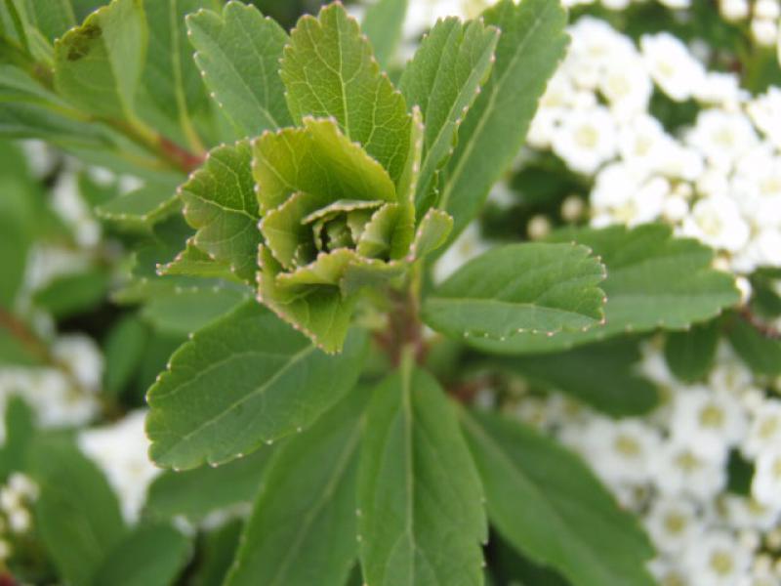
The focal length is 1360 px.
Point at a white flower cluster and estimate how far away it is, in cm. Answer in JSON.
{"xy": [123, 459], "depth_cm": 21.8}
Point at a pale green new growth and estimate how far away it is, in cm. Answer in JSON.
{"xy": [445, 88], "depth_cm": 13.9}
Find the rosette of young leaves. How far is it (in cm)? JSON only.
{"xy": [333, 226], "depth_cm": 13.7}
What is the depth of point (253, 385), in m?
0.148
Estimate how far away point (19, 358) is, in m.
0.239
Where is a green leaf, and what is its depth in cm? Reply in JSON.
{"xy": [639, 286], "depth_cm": 16.7}
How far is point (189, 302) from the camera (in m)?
0.189
